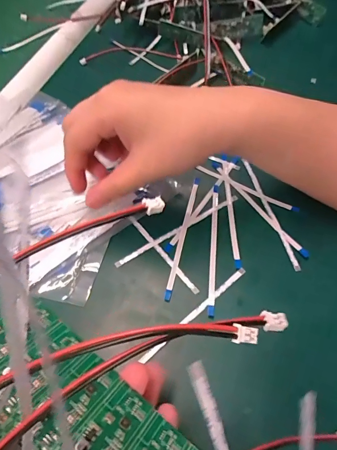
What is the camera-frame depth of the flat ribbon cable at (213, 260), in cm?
27.6
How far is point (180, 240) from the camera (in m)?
0.279
